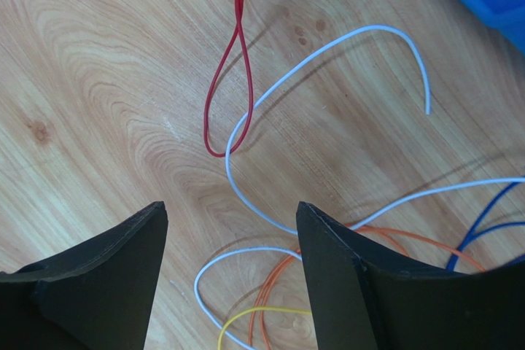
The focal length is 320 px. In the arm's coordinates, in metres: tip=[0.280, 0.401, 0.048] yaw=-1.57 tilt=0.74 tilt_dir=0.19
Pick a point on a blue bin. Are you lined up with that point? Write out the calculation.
Blue bin: at (517, 16)
Spot straight below the gripper: (240, 194)
Offset right in the picture: about 0.106 m
Offset up in the picture: about 0.079 m
Picture right, in the arm's axes = (cos(yaw), sin(yaw)) = (cos(-1.57), sin(-1.57)) = (0.001, -1.000)
Picture up, in the arm's axes = (-sin(yaw), cos(yaw)) = (1.000, 0.001)
Move = offset right * picture right + offset up * picture up = 0.106 * (0.001, -1.000) + 0.079 * (1.000, 0.001) = (0.079, -0.106) m
New position = tip + move = (0.280, 0.401) + (0.079, -0.106) = (0.359, 0.295) m
Distance to move = sqrt(0.079^2 + (-0.106)^2) = 0.132 m
Lined up (within 0.02 m)? 0.132 >= 0.02, so no
